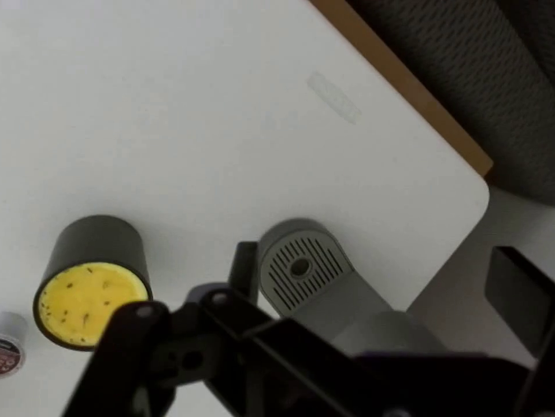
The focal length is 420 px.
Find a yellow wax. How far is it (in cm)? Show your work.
Pixel: (82, 294)
Edge pixels: (50, 332), (123, 267)
Size in the image = √((123 − 50)² + (332 − 267)²) = 98 px
Actual size ≈ 7.8 cm
Distance = focal length × actual size ÷ size in the image = 420 × 7.8 ÷ 98 = 33.4 cm
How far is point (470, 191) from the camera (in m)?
0.579
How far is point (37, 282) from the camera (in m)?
0.423
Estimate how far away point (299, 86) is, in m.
0.444
